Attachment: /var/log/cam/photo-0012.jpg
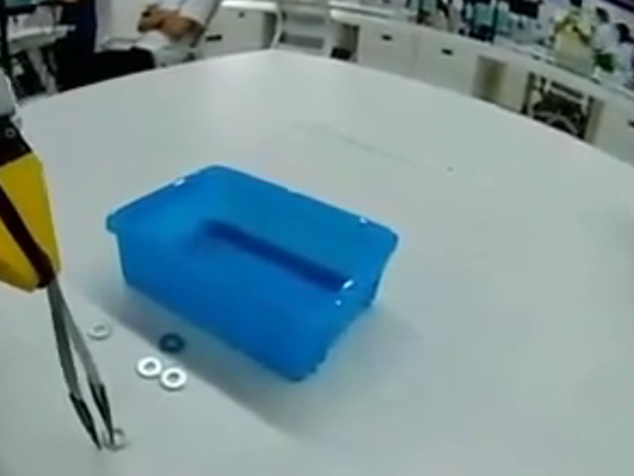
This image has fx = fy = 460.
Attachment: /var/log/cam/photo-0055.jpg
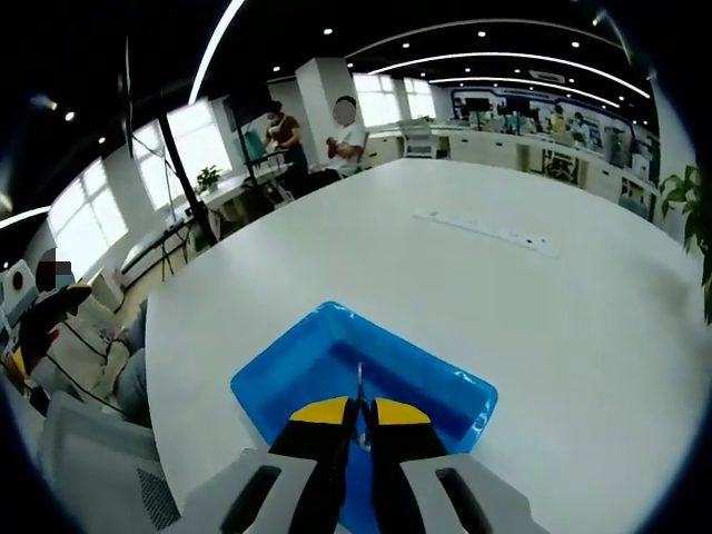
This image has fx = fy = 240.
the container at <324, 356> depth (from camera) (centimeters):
22.3
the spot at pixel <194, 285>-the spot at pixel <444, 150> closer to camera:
spot at pixel <194, 285>
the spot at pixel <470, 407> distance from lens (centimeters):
14.0
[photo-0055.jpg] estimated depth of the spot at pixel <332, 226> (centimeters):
49.0
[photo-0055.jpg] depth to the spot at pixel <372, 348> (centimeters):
19.9
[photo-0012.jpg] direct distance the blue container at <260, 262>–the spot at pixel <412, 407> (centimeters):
15.8
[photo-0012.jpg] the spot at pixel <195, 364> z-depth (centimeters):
25.7
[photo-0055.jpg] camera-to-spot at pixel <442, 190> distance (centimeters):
55.3
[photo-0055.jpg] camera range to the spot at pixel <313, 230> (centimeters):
49.4
